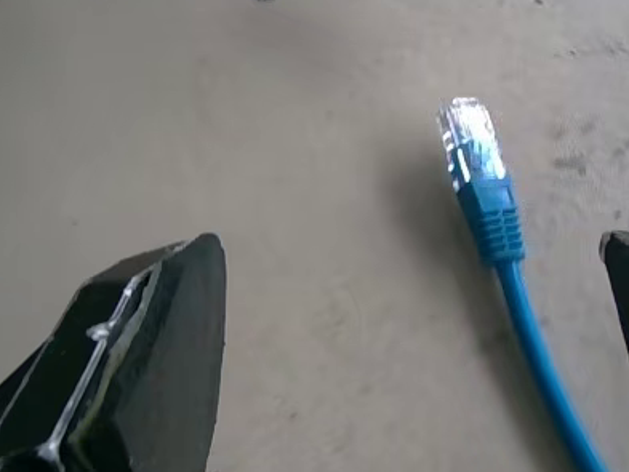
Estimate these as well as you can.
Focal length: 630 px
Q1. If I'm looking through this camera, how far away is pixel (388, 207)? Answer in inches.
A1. Somewhere near 6.0 inches.

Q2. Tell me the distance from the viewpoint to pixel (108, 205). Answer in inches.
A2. Depth: 6.3 inches.

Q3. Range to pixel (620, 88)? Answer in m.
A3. Around 0.160 metres.

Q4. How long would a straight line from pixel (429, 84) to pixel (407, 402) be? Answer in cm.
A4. Straight line: 8.2 centimetres.

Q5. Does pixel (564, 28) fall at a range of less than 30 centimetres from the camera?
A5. yep

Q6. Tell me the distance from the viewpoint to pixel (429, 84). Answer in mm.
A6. About 166 millimetres from the camera.

